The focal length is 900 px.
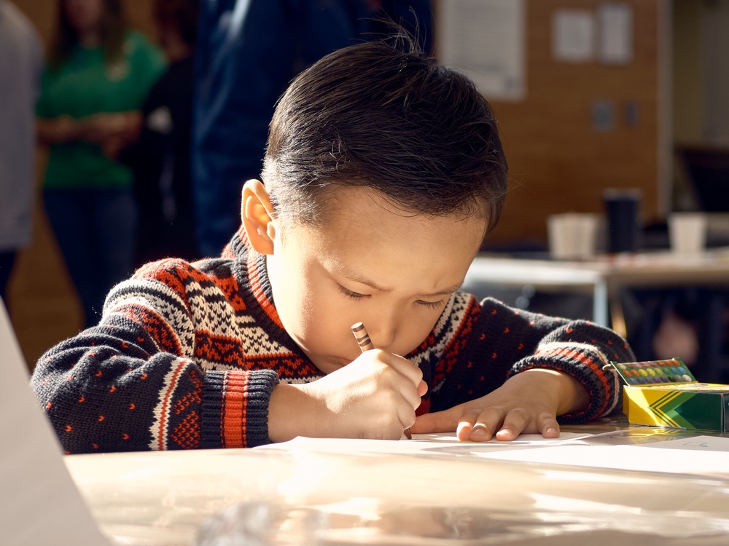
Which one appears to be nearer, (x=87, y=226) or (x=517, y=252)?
(x=517, y=252)

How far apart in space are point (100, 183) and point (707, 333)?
1977 mm

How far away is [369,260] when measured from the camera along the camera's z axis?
2.64 ft

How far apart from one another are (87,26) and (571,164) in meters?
2.60

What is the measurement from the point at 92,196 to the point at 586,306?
1.75 meters

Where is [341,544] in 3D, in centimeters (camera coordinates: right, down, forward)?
(-1, 11, 36)

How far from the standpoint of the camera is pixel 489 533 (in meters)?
0.39

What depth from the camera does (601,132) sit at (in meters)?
4.83

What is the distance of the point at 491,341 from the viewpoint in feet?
3.37

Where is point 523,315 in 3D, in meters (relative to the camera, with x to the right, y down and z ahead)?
(0.19, 0.05, 1.06)

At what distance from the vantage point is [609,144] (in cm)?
485

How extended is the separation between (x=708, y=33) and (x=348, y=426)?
5.90 metres

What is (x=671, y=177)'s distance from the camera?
5.09 metres

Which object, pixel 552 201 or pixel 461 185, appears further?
pixel 552 201

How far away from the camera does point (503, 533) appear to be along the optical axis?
0.39 meters

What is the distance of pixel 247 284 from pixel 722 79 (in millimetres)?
5711

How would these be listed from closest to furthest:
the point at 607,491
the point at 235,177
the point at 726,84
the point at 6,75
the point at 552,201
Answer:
1. the point at 607,491
2. the point at 235,177
3. the point at 6,75
4. the point at 552,201
5. the point at 726,84

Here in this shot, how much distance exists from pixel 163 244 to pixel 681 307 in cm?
143

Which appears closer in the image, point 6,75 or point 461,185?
point 461,185

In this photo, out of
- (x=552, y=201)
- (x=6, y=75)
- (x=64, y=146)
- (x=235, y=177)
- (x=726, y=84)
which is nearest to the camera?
(x=235, y=177)

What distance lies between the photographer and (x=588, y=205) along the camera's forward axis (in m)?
4.78

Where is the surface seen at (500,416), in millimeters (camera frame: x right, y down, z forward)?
(116, 123, 766)

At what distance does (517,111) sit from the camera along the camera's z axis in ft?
15.0
